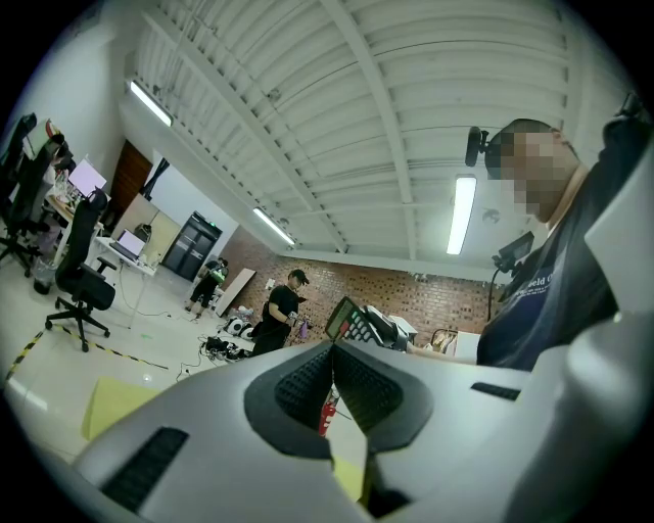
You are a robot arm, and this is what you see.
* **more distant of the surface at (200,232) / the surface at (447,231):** surface at (200,232)
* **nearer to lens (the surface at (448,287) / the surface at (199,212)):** surface at (448,287)
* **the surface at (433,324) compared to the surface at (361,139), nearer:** surface at (361,139)
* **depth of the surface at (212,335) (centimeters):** 240
